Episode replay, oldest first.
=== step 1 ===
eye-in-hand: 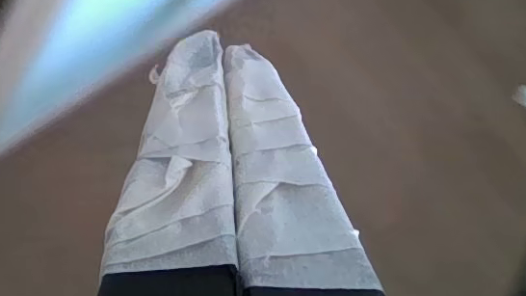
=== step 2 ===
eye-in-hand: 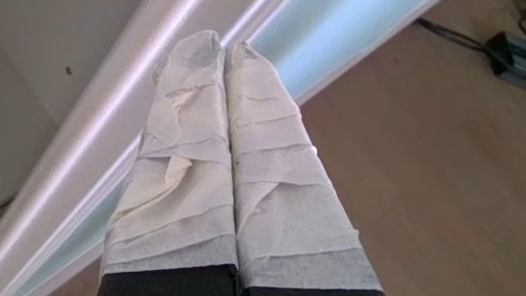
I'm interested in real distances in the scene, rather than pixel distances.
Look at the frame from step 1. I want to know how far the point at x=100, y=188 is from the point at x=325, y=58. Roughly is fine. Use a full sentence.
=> The point at x=325, y=58 lies at a distance from the point at x=100, y=188 of about 0.6 metres.
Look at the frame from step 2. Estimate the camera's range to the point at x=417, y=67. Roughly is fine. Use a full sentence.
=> Along the camera's viewing axis, the point at x=417, y=67 is 1.4 metres out.
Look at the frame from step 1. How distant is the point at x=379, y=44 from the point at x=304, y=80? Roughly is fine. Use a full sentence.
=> Measured in 3D, the distance from the point at x=304, y=80 to the point at x=379, y=44 is 0.3 metres.
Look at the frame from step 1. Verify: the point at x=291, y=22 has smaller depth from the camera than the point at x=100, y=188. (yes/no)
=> No.
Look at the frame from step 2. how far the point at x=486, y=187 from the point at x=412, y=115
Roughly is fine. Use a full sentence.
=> The estimated distance from the point at x=412, y=115 to the point at x=486, y=187 is 0.2 metres.
